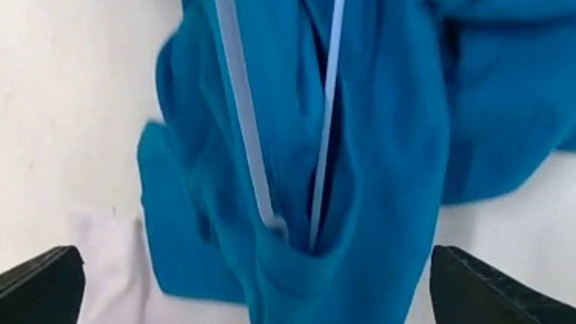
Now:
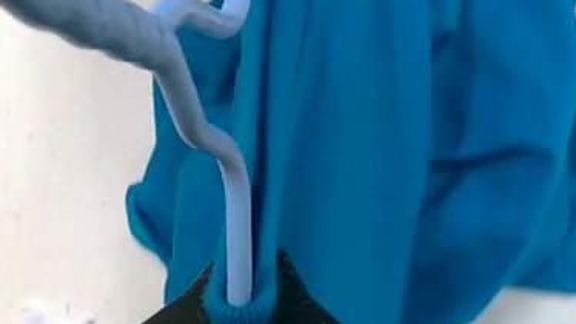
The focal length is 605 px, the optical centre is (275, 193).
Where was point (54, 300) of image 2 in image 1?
[99, 202]
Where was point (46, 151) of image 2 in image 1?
[72, 53]
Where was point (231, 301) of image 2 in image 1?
on the gripper
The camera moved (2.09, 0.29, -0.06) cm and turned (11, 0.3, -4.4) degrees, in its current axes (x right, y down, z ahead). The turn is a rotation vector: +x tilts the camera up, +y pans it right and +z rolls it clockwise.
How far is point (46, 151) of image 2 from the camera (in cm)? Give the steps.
Match in image 1: (72, 53)
Lens distortion: small
Without the rotation = (72, 53) rotated by (-11, -0.3, 4.4) degrees = (81, 157)
Shift in x = 81 − 46 = 35 px
Pixels from centre = 81 − 275 = -194 px
Depth = (focal length × move right − pixels from centre × move ahead) ÷ shift = (605 × 2.09 − (-194) × (-0.06)) ÷ 35 = (1264.45 − 11.64) ÷ 35 = 1252.81 ÷ 35 = 35.8 cm
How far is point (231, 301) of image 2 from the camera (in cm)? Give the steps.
Match in image 1: it moves with the camera, so can't triangulate
Depth by eye ≈ 10.8 cm
